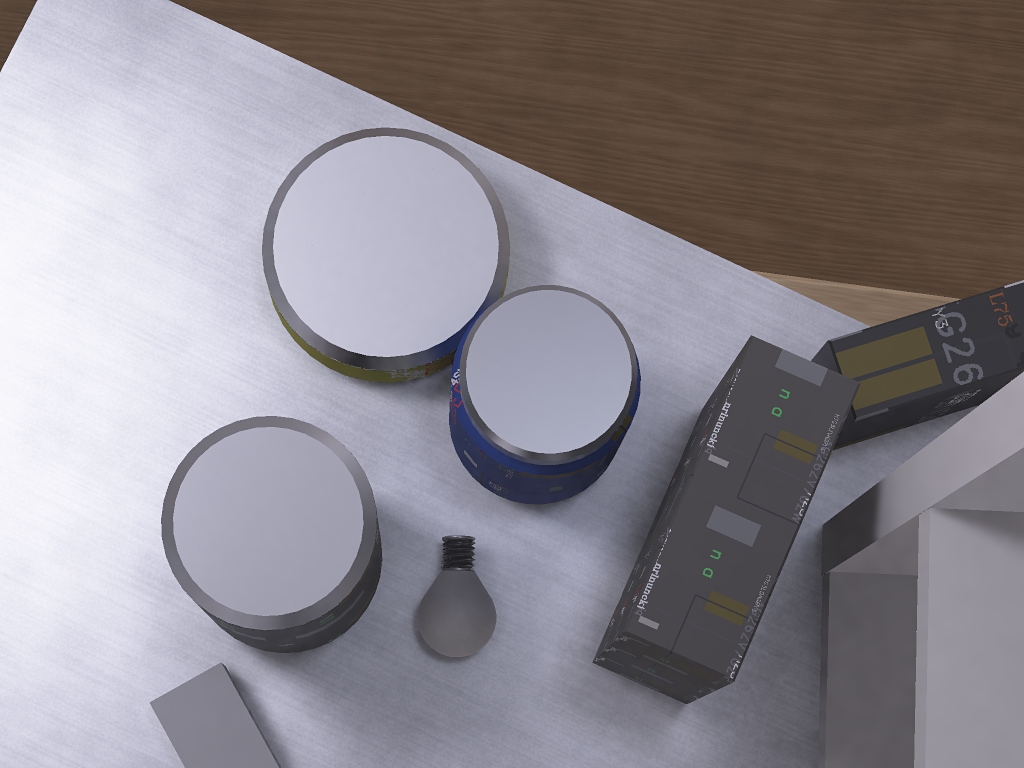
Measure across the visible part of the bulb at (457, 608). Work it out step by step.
Actual size ~ 4.1 cm
Endpoints: (457, 535), (457, 656)
Size in pixels = 656 - 535 = 121 px
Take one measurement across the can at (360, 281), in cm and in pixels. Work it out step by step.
Actual size ~ 8.6 cm
Endpoints: (307, 352), (458, 151)
Size in pixels = sqrt((458 - 307)**2 + (352 - 151)**2) = 251 px
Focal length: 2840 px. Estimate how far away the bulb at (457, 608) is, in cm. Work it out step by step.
Depth = focal length * actual size / size in pixels = 2840 * 4.1 / 121 = 96.2 cm
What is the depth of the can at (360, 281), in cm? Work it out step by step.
Depth = focal length * actual size / size in pixels = 2840 * 8.6 / 251 = 97.3 cm
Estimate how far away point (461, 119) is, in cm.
176.4
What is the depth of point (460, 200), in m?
0.973
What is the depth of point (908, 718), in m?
0.967
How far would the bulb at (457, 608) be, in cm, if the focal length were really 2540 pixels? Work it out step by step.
Depth = focal length * actual size / size in pixels = 2540 * 4.1 / 121 = 86.1 cm
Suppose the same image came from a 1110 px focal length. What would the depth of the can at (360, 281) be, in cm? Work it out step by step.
Depth = focal length * actual size / size in pixels = 1110 * 8.6 / 251 = 38.0 cm
